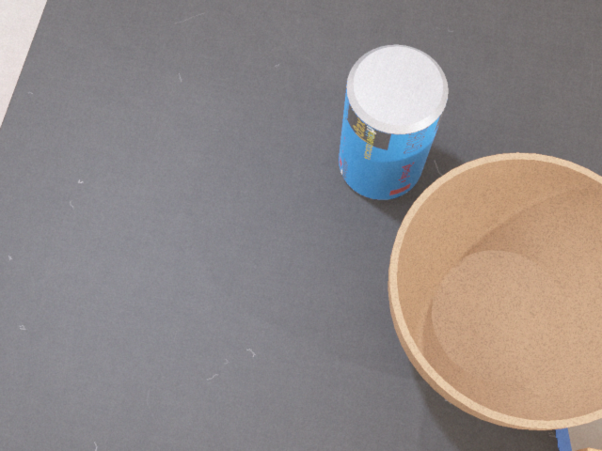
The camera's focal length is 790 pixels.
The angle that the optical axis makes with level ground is 70°.
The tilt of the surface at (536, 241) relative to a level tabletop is 51°.
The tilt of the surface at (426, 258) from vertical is 35°.
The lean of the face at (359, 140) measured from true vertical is 0°.
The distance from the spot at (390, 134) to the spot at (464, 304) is 5.9in.
